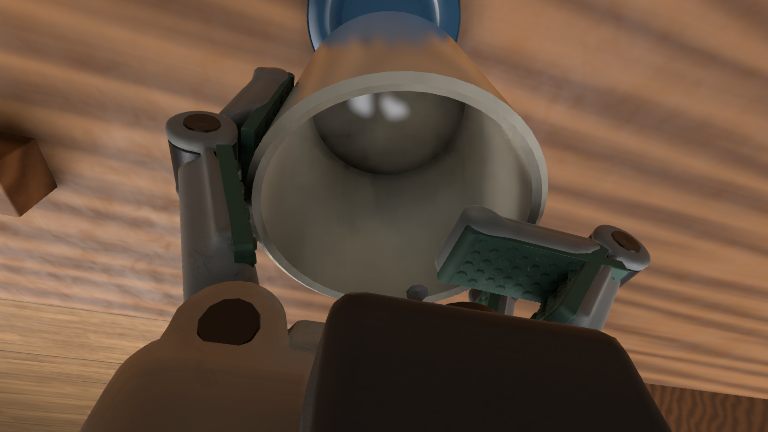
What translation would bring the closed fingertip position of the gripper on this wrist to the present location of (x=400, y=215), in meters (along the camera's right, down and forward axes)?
(0.010, 0.018, 0.020)

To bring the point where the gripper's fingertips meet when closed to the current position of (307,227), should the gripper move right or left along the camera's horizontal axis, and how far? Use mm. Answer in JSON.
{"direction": "left", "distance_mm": 26}

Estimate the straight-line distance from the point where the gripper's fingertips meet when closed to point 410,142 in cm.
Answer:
4.0

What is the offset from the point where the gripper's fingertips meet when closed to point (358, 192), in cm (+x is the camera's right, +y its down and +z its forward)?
(-1.0, 0.7, 2.8)

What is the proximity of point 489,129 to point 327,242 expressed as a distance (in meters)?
0.074

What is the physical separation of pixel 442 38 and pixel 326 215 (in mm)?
78

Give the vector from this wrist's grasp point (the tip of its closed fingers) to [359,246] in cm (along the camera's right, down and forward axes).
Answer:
(-0.8, 3.1, 0.2)

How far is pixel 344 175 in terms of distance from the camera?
166mm

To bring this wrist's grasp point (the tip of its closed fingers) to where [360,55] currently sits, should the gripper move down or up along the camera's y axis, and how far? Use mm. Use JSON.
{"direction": "up", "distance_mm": 22}

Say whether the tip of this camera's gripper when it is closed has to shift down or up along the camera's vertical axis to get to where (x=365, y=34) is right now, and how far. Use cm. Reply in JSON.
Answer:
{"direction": "up", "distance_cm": 3.7}

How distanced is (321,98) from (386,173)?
109mm

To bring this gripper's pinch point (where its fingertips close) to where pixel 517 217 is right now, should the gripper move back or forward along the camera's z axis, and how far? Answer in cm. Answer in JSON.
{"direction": "back", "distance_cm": 3.2}

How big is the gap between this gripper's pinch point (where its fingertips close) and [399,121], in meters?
0.038

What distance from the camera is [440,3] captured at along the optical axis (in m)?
0.230

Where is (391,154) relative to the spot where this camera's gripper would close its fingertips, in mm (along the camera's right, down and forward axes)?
(6, -14, 36)

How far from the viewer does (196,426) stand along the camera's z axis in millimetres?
37

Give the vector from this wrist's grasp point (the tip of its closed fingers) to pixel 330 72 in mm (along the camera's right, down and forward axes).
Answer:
(-11, -16, -56)

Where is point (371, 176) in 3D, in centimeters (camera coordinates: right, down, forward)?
(-0.7, -2.1, 17.6)

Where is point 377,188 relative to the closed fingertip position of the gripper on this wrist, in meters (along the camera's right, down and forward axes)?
(-0.001, 0.004, 0.035)

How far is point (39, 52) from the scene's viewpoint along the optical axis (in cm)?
26.5
